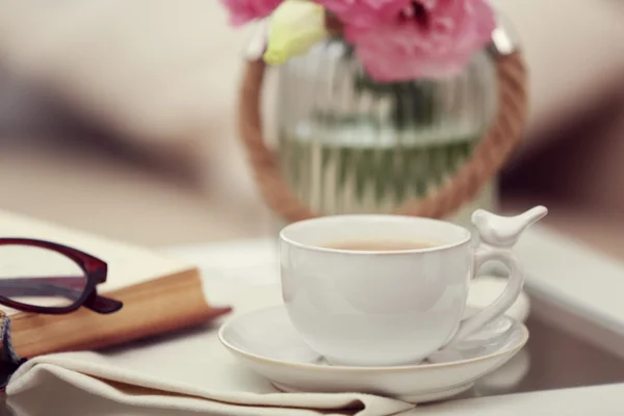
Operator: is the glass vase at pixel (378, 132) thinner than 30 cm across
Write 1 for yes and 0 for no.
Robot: 1
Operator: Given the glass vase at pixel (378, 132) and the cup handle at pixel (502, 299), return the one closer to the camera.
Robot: cup handle
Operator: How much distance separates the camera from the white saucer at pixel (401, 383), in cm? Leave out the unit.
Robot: 69.6
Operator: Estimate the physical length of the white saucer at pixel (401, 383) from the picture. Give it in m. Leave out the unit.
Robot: 0.141
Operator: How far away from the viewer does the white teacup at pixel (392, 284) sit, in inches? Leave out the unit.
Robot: 27.6
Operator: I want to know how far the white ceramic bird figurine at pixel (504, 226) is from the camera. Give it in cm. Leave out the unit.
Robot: 72.6
